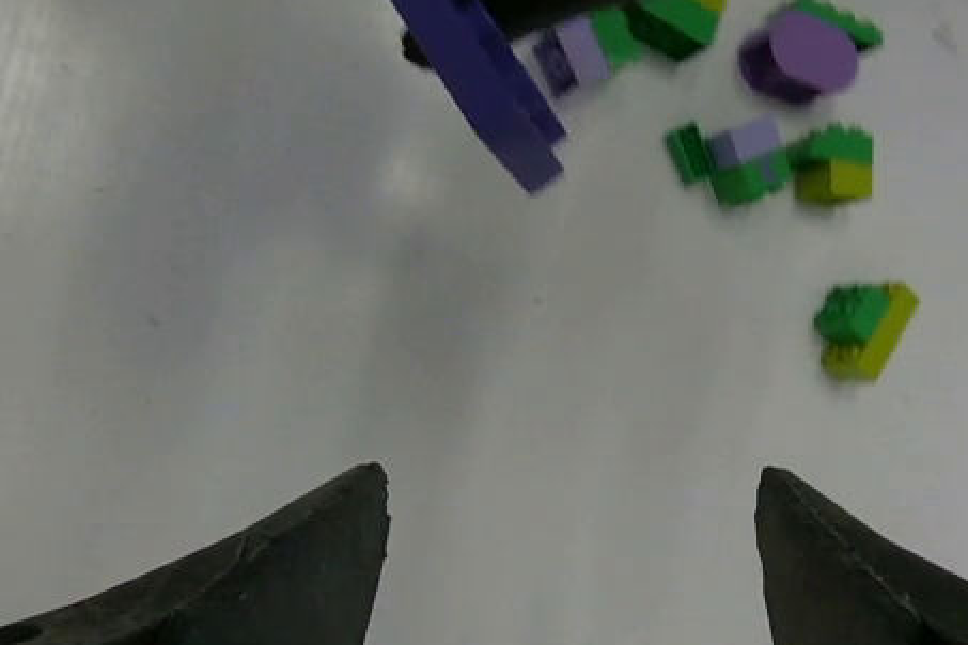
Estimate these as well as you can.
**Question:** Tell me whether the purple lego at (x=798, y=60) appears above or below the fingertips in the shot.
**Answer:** above

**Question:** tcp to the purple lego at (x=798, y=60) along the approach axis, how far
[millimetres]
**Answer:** 357 mm

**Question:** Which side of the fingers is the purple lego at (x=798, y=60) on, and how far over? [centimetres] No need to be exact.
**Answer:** 11 cm to the right

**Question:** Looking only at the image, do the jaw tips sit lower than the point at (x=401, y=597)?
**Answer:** no

